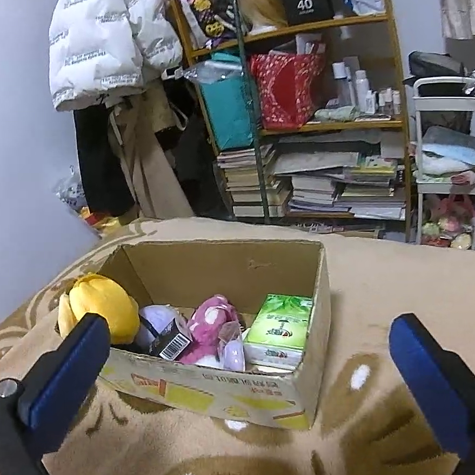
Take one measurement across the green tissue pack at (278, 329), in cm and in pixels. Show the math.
True size: about 4.7 cm
Edge pixels: (250, 325), (307, 335)
Apparent size = sqrt((307 - 250)^2 + (335 - 325)^2) = 58 px
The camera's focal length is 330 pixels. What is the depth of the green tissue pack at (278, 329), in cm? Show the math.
Distance from the camera = focal length * true size / apparent size = 330 * 4.7 / 58 = 26.7 cm
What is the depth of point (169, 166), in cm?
122.5
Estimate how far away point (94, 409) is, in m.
0.309
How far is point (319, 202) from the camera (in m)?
1.166
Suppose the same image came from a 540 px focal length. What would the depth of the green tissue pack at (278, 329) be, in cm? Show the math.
Distance from the camera = focal length * true size / apparent size = 540 * 4.7 / 58 = 43.8 cm
